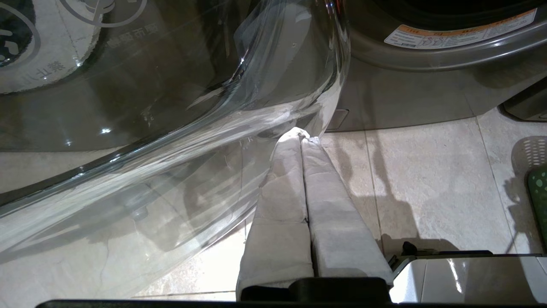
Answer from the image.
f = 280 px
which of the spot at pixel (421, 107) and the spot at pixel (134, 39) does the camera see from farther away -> The spot at pixel (421, 107)
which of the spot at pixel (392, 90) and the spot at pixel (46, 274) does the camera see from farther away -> The spot at pixel (46, 274)
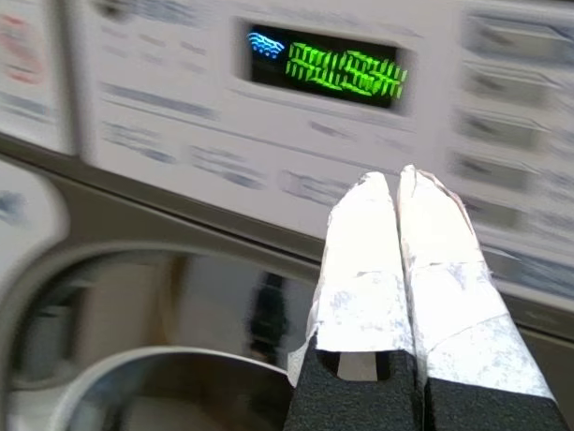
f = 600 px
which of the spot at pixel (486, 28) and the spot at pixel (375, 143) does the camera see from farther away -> The spot at pixel (375, 143)
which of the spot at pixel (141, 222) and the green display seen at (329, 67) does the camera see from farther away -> The spot at pixel (141, 222)
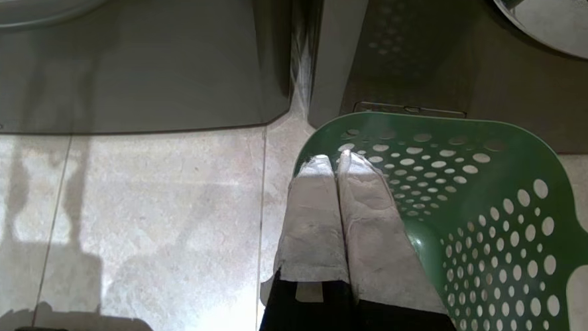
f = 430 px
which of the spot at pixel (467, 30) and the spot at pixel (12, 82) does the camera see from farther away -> The spot at pixel (12, 82)
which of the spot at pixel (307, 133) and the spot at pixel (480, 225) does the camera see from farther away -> The spot at pixel (307, 133)
